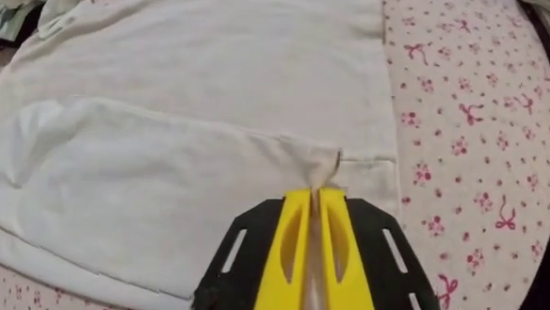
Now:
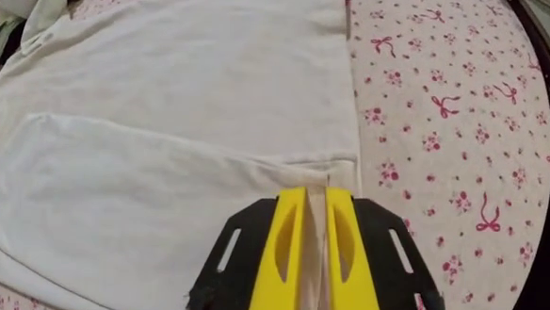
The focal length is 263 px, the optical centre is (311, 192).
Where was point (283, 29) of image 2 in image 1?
[323, 30]
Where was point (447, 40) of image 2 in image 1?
[472, 49]
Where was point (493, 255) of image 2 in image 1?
[509, 250]
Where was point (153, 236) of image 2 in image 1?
[199, 226]
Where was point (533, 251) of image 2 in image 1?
[542, 248]
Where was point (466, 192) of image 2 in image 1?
[488, 193]
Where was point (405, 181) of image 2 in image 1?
[436, 181]
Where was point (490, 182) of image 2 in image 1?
[508, 185]
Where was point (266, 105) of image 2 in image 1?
[310, 103]
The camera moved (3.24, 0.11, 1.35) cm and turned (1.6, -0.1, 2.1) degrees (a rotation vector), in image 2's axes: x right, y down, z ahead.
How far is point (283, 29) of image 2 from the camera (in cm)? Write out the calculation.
In image 1: (323, 30)
Lens distortion: too large to triangulate
Depth ≈ 22.0 cm
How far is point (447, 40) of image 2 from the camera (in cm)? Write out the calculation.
In image 1: (472, 49)
Lens distortion: too large to triangulate
Depth ≈ 22.9 cm
